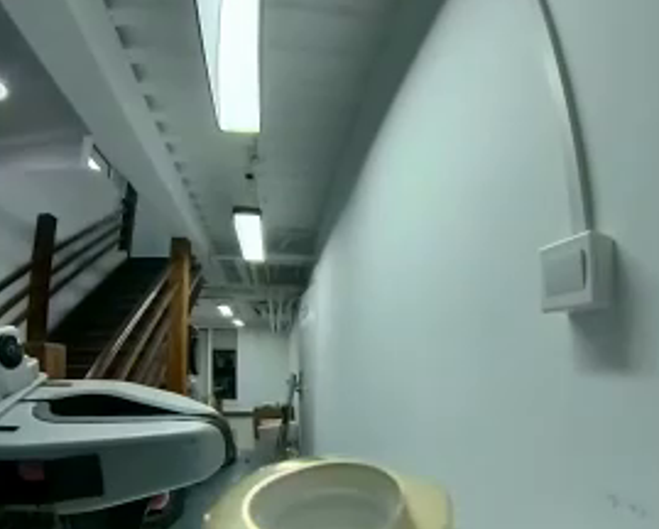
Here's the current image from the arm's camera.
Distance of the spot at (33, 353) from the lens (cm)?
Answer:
about 110 centimeters
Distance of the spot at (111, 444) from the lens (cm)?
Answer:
about 12 centimeters
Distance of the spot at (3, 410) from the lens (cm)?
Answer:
about 13 centimeters
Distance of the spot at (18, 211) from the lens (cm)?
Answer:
about 307 centimeters
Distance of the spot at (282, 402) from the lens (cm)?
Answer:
about 443 centimeters
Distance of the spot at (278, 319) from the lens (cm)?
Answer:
about 446 centimeters
